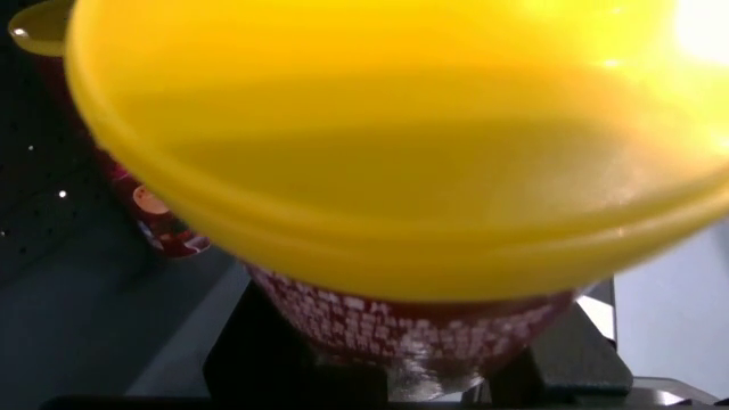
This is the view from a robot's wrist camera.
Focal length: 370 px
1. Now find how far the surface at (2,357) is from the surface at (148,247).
125 mm
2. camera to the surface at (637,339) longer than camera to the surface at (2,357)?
yes
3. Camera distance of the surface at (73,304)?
305 mm
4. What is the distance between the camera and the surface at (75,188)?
342 mm
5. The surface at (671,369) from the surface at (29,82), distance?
720 mm
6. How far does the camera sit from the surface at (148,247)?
352 mm
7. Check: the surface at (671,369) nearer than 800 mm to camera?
yes
